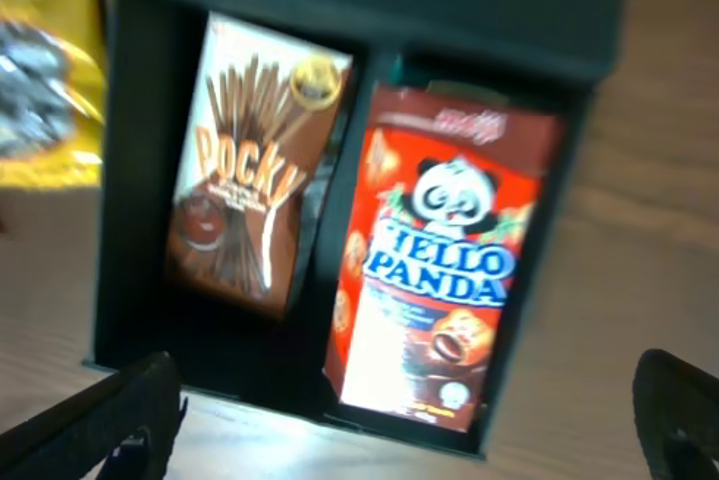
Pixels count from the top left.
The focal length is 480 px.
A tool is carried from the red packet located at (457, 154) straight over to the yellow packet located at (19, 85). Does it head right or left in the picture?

left

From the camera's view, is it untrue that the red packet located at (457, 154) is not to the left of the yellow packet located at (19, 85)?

no

